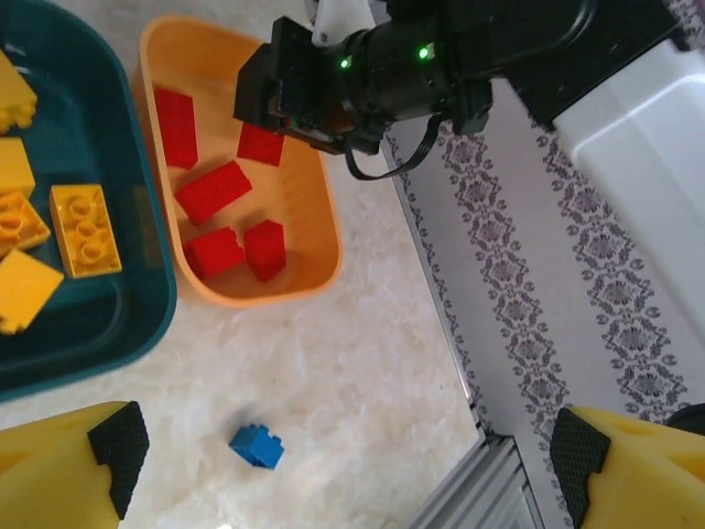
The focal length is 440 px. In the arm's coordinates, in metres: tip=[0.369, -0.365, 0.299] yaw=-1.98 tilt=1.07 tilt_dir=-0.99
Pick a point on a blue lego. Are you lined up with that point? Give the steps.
Blue lego: pixel (260, 449)
Where the gripper would land if lowered vertically: (48, 429)
Offset right in the picture ≈ 0.144 m
Offset up in the picture ≈ -0.013 m
Picture right, in the arm's axes = (cos(yaw), sin(yaw)) = (cos(-1.98), sin(-1.98)) = (-0.398, -0.917)
Picture up, in the arm's axes = (-sin(yaw), cos(yaw)) = (0.917, -0.398)
Move = offset right × picture right + offset up × picture up = 0.144 × (-0.398, -0.917) + (-0.013) × (0.917, -0.398) = (-0.069, -0.127) m
New position = tip + move = (0.369, -0.365) + (-0.069, -0.127) = (0.300, -0.492) m
Length of the move = √((-0.069)² + (-0.127)²) = 0.145 m
Lined up (within 0.02 m)? 0.145 ≥ 0.02, so no
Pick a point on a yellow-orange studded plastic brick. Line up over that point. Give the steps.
Yellow-orange studded plastic brick: pixel (79, 209)
Where the gripper would land if lowered vertically: (48, 429)
Offset right in the picture ≈ -0.018 m (as if seen from straight overhead; perspective puts the point's pixel right of the landing spot)
Offset up in the picture ≈ 0.146 m
Picture right, in the arm's axes = (cos(yaw), sin(yaw)) = (cos(-1.98), sin(-1.98)) = (-0.398, -0.917)
Picture up, in the arm's axes = (-sin(yaw), cos(yaw)) = (0.917, -0.398)
Move = offset right × picture right + offset up × picture up = -0.018 × (-0.398, -0.917) + 0.146 × (0.917, -0.398) = (0.141, -0.042) m
New position = tip + move = (0.369, -0.365) + (0.141, -0.042) = (0.510, -0.407) m
Length of the move = √(0.141² + (-0.042)²) = 0.147 m
Lined up before moving (within 0.02 m)? 0.147 ≥ 0.02, so no
